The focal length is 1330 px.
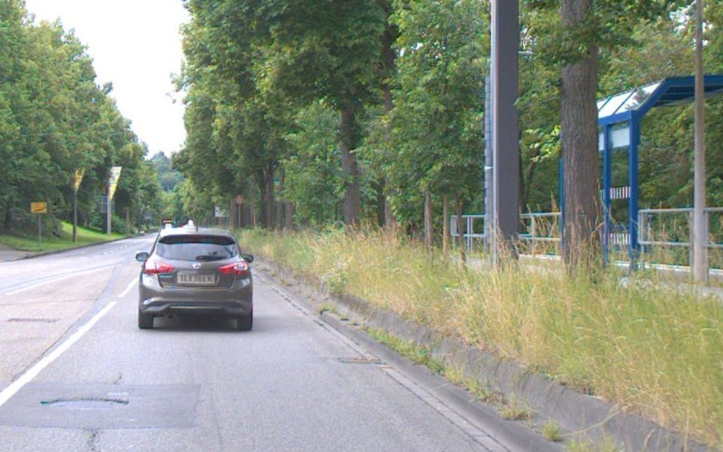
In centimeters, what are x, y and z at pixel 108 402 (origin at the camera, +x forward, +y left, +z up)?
(1170, 226, -150)

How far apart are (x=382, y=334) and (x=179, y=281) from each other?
134 inches

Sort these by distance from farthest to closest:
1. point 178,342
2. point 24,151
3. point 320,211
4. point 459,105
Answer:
1. point 24,151
2. point 320,211
3. point 459,105
4. point 178,342

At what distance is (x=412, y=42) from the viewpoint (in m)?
26.5

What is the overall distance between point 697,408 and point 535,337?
3789mm

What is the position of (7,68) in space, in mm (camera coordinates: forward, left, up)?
(75531, 20461, 8705)

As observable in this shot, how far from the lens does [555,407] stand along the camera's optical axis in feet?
34.0

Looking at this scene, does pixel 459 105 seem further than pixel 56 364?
Yes

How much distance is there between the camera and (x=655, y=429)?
27.4 ft

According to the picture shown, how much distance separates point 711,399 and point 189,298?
12314 mm

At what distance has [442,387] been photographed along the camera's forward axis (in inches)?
493

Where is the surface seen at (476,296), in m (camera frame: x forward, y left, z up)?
(14.20, -1.21, -0.71)

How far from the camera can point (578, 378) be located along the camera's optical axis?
10171 mm

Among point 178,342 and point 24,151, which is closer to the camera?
point 178,342

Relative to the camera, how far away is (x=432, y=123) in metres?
26.5

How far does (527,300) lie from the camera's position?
39.9ft

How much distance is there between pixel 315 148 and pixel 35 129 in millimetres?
35175

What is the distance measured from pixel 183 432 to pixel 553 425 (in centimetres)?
275

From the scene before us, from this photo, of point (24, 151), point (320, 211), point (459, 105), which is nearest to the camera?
point (459, 105)

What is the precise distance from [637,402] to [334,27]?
2239 centimetres

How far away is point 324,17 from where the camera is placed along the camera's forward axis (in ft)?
99.0

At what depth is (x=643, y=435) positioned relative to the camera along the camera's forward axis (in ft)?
27.8

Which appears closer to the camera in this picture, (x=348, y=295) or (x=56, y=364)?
(x=56, y=364)
